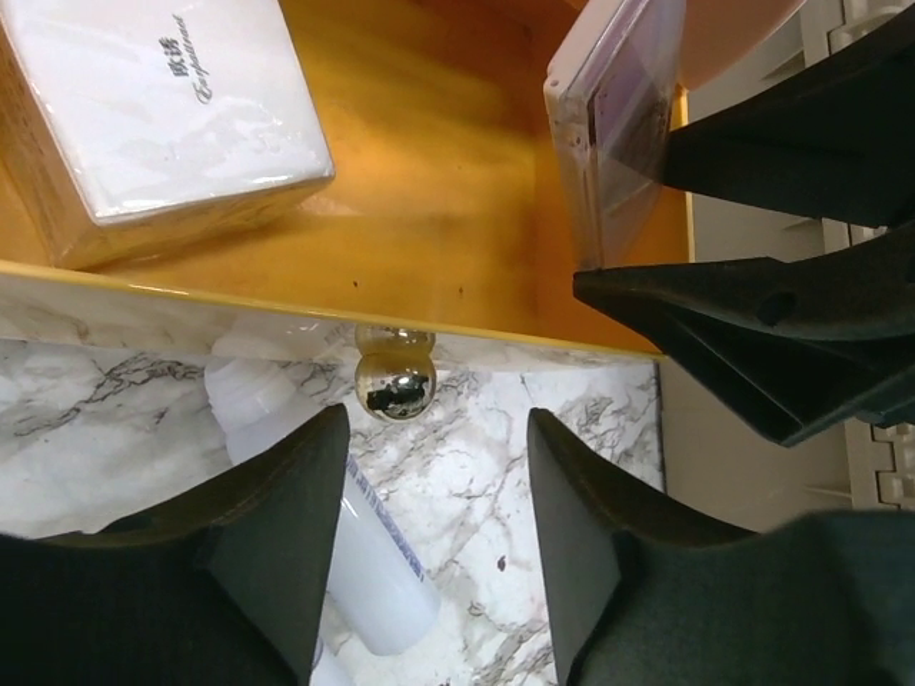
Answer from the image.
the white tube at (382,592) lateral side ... left
